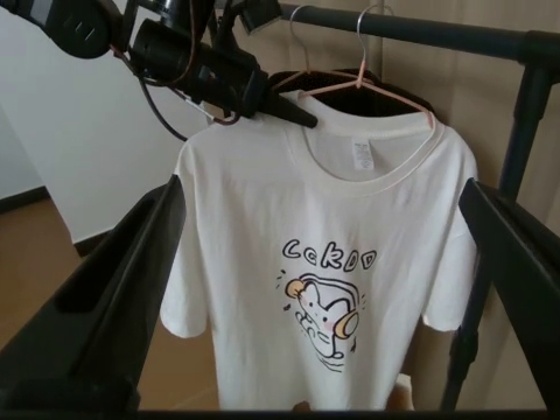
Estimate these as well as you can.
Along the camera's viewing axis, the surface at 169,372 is 53.7 in out.
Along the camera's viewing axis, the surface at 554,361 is 3.6 in out.
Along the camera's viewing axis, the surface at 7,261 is 74.1 in out.
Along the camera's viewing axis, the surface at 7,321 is 61.9 in out.
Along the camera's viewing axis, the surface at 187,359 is 55.0 in out.
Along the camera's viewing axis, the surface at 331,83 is 21.6 in out.
